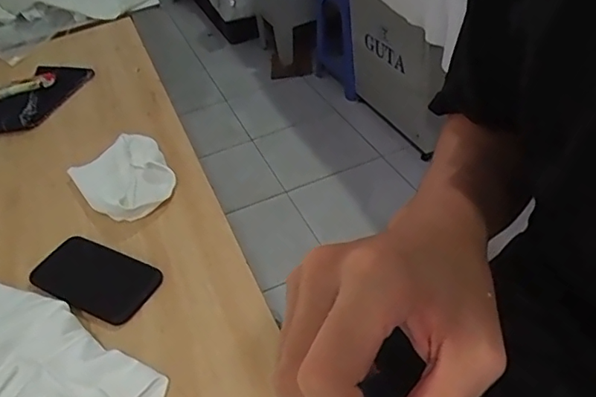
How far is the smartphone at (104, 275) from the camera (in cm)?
58.4
